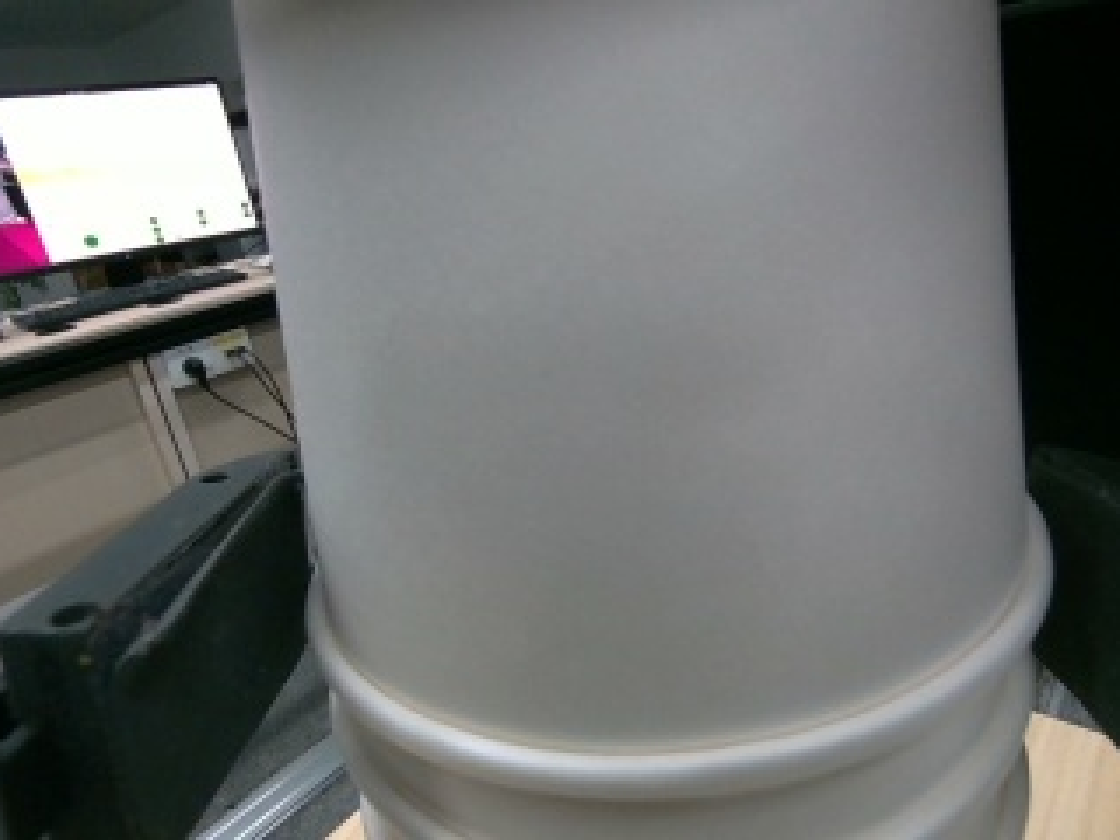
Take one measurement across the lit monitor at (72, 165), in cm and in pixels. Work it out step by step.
Actual size ≈ 32.6 cm
Endpoints: (60, 93), (90, 262)
Size in pixels = √((90 − 60)² + (262 − 93)²) = 172 px
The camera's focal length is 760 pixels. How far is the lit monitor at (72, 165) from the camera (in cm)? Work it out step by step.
Depth = focal length × actual size ÷ size in pixels = 760 × 32.6 ÷ 172 = 144.0 cm
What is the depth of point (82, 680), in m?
0.057
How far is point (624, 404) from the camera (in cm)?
5.1
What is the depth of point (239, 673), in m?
0.076
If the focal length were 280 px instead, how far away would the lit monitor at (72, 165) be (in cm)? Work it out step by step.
Depth = focal length × actual size ÷ size in pixels = 280 × 32.6 ÷ 172 = 53.1 cm
